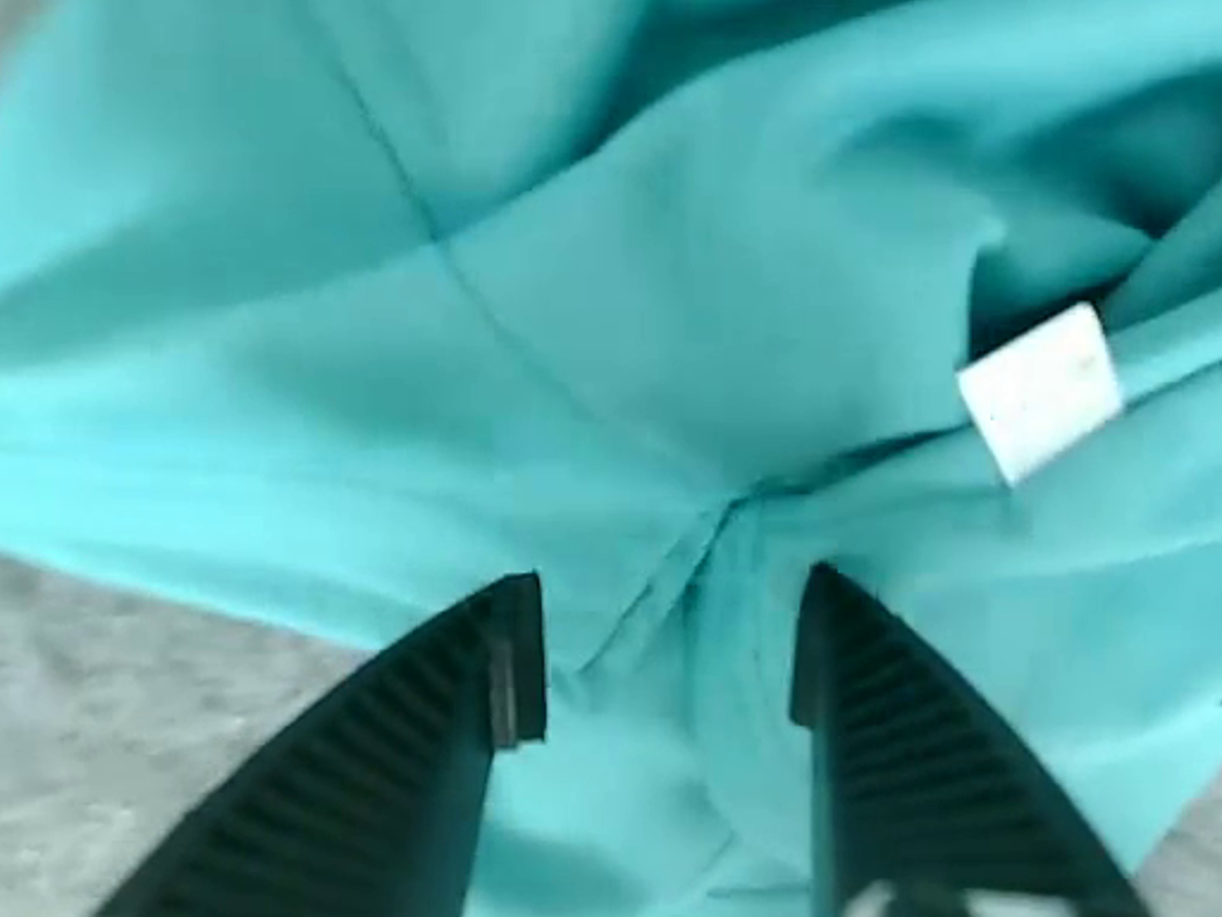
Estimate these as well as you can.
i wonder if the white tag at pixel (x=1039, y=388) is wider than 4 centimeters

no

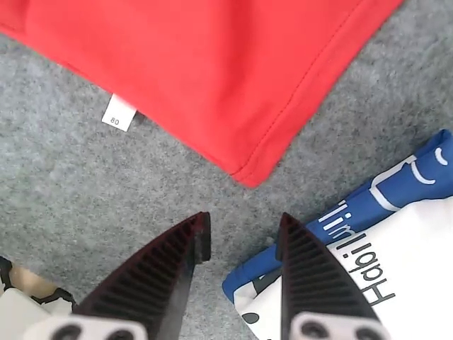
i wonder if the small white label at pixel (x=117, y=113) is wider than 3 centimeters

no

